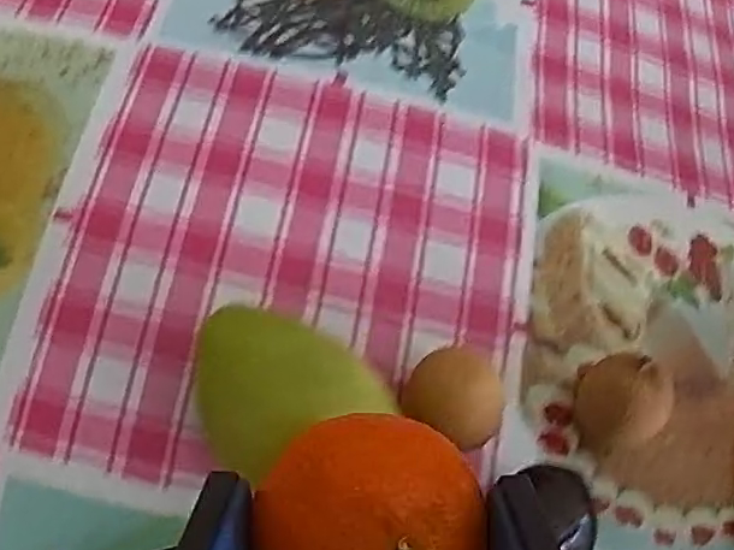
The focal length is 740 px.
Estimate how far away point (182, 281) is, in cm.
18.6
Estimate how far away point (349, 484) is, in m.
0.111
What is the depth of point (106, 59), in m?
0.204
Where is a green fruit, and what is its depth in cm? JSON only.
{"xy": [280, 383], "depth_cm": 14.9}
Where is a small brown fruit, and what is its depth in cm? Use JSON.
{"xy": [455, 394], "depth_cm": 17.0}
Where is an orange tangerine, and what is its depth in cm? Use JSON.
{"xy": [368, 528], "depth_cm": 10.8}
